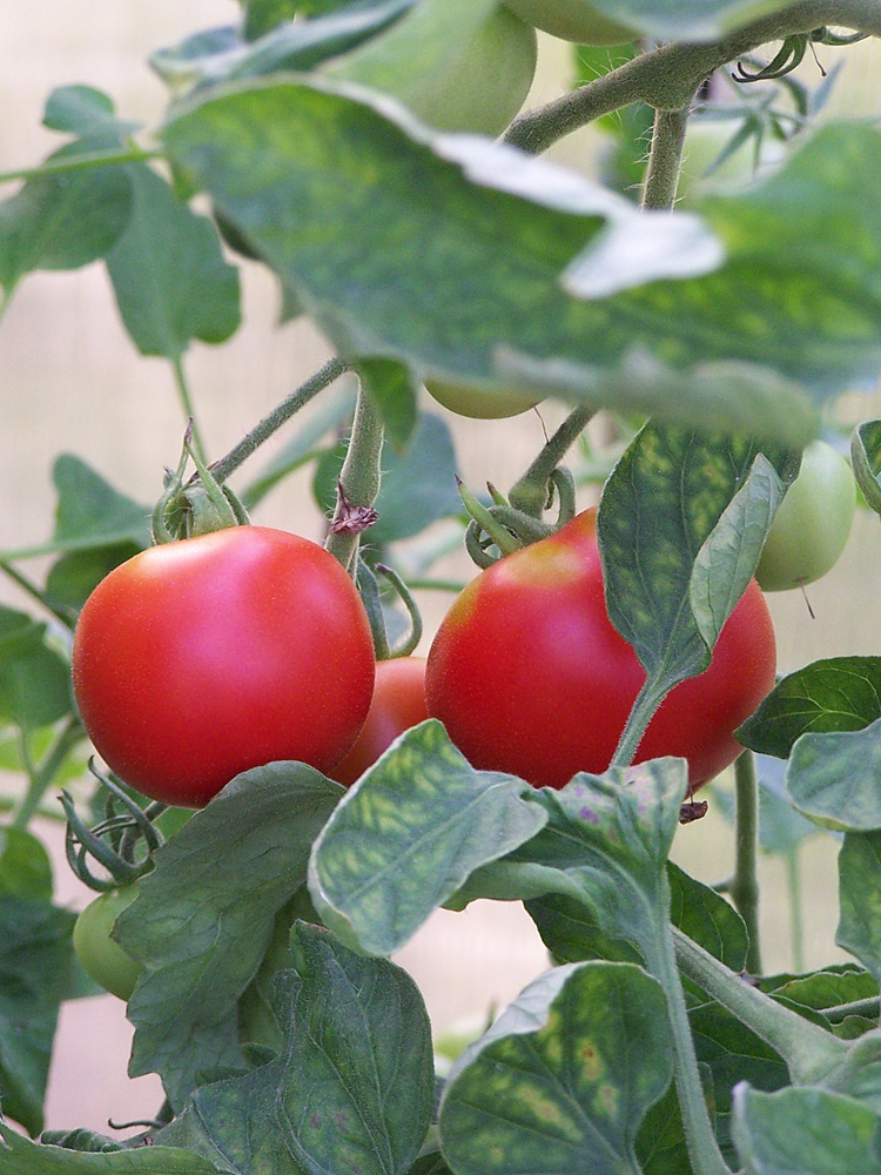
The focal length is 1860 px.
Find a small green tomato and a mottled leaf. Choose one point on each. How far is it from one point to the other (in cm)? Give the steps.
Small green tomato: at (809, 522), depth ≈ 43.6 cm
Mottled leaf: at (216, 918), depth ≈ 40.1 cm
Offset across the image ≈ 16.0 cm
Depth offset = 43.6 - 40.1 = 3.5 cm
Total distance = √(offset across the image² + depth offset²) = √(16.0² + 3.5²) = 16.4 cm
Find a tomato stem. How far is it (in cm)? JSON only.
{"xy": [747, 854], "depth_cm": 47.5}
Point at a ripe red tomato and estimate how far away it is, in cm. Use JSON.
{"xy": [580, 670], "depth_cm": 39.4}
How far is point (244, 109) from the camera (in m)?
0.265
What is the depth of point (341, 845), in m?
0.322
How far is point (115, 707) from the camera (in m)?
0.395
